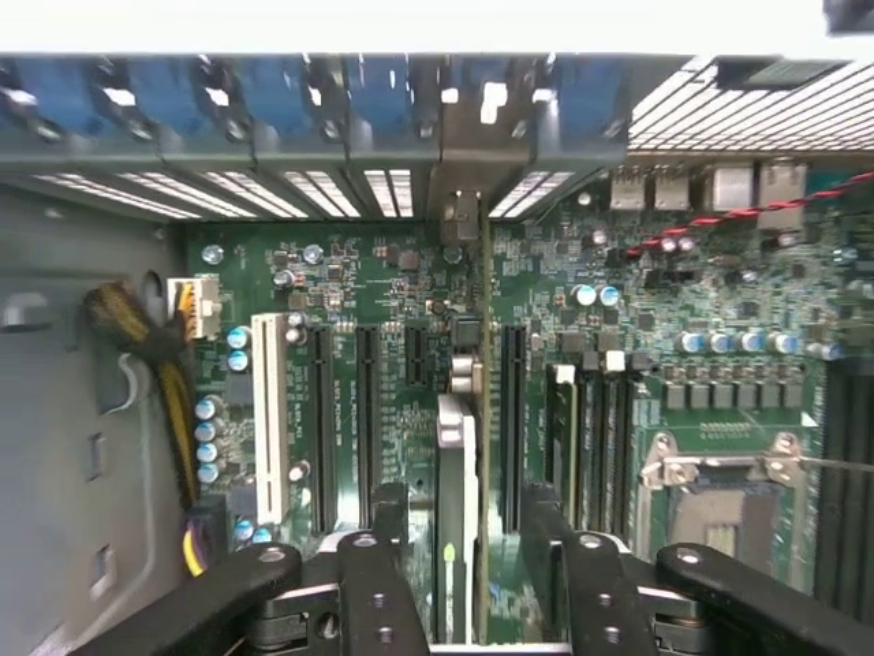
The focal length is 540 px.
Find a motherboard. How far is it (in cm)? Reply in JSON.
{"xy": [638, 349], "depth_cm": 23.1}
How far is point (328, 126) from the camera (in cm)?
11.5
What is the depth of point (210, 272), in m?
0.224
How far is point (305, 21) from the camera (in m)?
0.074
